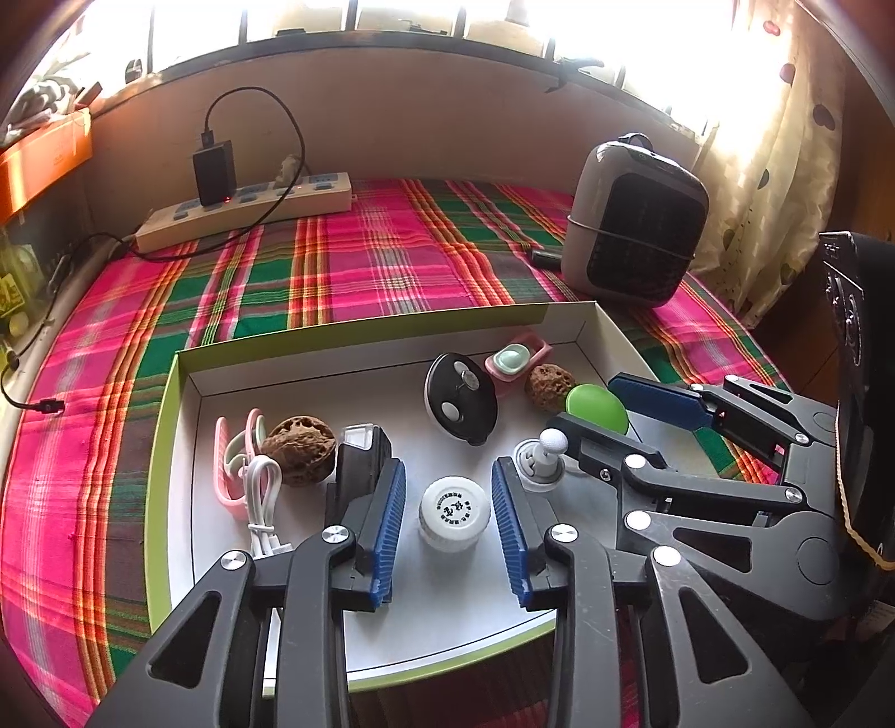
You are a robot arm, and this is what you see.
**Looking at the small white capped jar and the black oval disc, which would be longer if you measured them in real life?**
the black oval disc

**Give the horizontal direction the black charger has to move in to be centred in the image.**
right

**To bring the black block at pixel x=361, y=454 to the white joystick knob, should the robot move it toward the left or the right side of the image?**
right

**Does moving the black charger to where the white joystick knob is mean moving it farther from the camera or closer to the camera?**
closer

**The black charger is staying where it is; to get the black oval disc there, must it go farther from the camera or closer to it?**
farther

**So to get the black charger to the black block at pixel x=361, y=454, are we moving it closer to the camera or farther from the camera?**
closer

